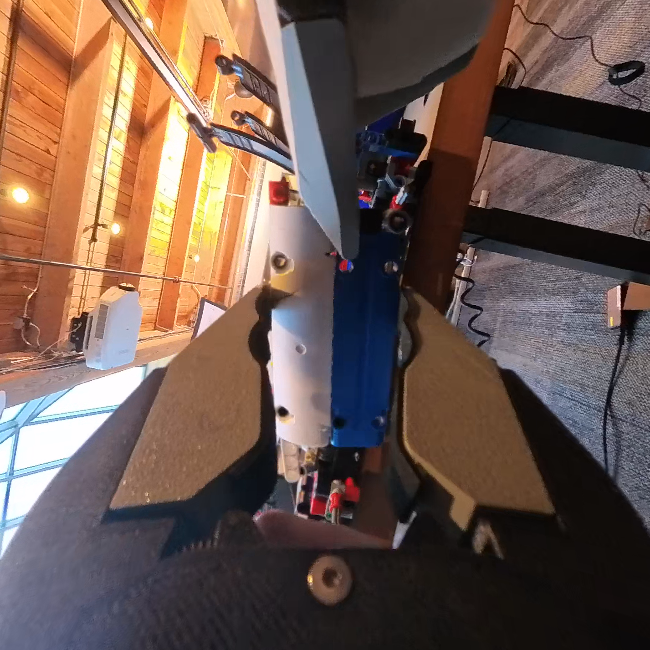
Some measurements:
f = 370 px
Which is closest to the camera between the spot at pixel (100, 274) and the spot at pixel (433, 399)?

the spot at pixel (433, 399)

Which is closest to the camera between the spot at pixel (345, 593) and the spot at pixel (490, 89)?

the spot at pixel (345, 593)

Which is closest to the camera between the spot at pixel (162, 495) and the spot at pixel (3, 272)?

the spot at pixel (162, 495)

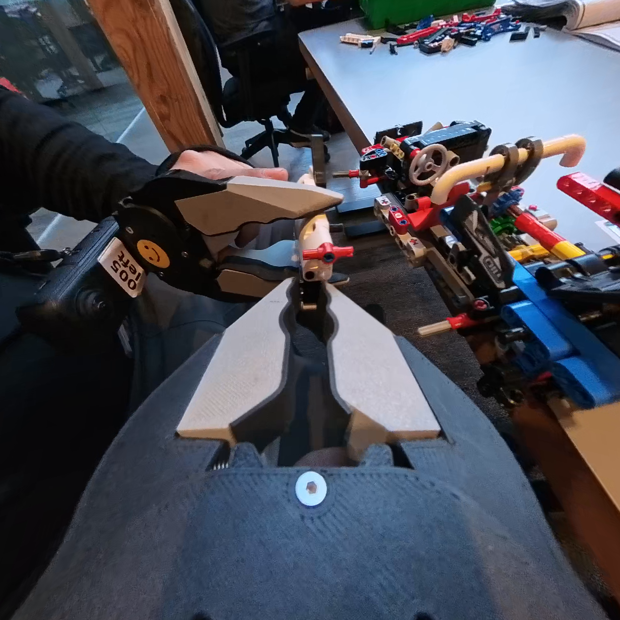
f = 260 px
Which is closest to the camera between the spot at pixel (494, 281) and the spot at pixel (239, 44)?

the spot at pixel (494, 281)

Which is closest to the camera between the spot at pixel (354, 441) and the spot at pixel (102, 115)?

the spot at pixel (354, 441)

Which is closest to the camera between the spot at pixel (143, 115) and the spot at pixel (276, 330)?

the spot at pixel (276, 330)

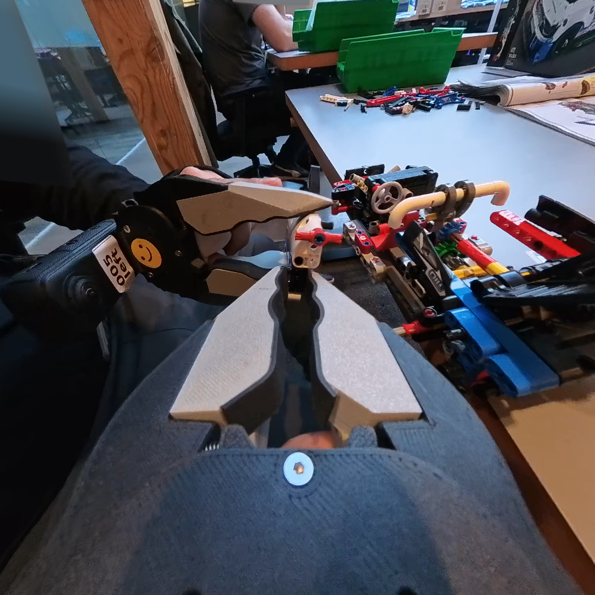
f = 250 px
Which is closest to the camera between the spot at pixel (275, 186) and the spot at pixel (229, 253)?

the spot at pixel (275, 186)

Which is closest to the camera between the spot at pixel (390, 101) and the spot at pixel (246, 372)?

the spot at pixel (246, 372)

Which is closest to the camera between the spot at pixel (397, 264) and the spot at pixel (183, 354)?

the spot at pixel (183, 354)

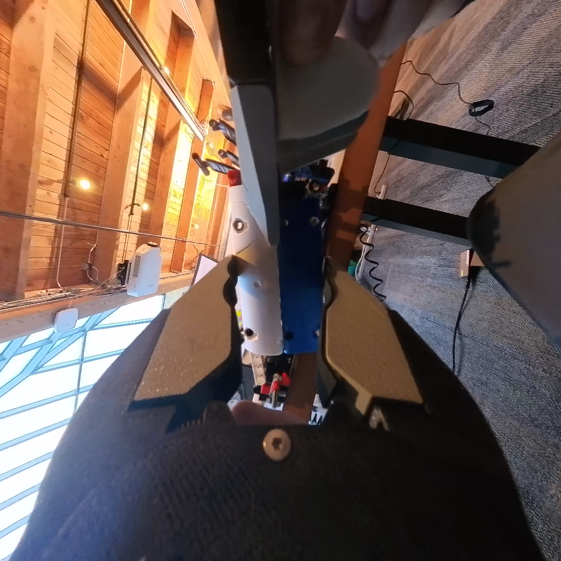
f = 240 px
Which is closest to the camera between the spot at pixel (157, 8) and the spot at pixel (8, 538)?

the spot at pixel (157, 8)

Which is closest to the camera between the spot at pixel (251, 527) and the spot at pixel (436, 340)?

the spot at pixel (251, 527)

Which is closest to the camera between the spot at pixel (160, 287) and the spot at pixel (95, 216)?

the spot at pixel (95, 216)

